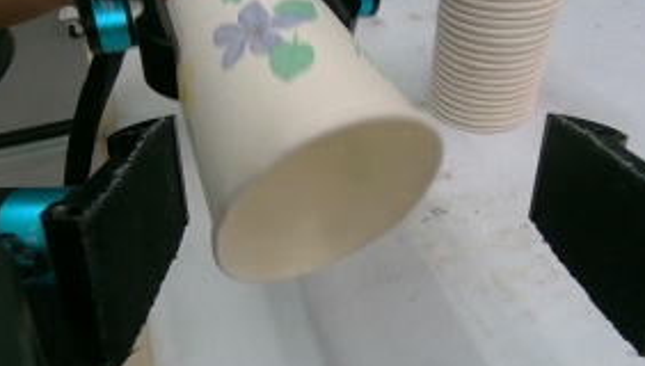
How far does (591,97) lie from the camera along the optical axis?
356 millimetres

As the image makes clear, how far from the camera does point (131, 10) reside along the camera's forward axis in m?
0.15

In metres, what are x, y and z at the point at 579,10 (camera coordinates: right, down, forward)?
(0.241, -0.162, 0.462)

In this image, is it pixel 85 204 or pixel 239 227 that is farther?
pixel 239 227

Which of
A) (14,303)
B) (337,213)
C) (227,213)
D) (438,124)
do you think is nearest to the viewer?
(14,303)

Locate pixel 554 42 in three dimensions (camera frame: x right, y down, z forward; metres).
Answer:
(0.198, -0.120, 0.420)

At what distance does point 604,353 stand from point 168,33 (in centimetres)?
21.4

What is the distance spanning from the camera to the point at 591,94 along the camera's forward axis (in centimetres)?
35.9

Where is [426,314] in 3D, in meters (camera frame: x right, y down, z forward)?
(0.048, 0.061, 0.232)

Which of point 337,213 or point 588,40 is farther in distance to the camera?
point 588,40

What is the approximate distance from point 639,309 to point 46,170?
150.1 cm

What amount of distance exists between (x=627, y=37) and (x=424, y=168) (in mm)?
389

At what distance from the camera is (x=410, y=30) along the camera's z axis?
0.45 m

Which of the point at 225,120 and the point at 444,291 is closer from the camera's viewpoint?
the point at 225,120

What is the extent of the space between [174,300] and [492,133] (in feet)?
0.74

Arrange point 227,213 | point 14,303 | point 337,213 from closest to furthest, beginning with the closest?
point 14,303 → point 227,213 → point 337,213

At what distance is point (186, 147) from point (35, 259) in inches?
10.55

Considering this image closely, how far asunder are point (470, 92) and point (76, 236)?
288 mm

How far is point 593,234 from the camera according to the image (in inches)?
3.67

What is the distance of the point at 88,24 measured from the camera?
5.77 inches

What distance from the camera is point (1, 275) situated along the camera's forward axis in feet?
0.21

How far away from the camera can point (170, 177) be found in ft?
0.35

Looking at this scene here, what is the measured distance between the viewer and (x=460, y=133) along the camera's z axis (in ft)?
1.09
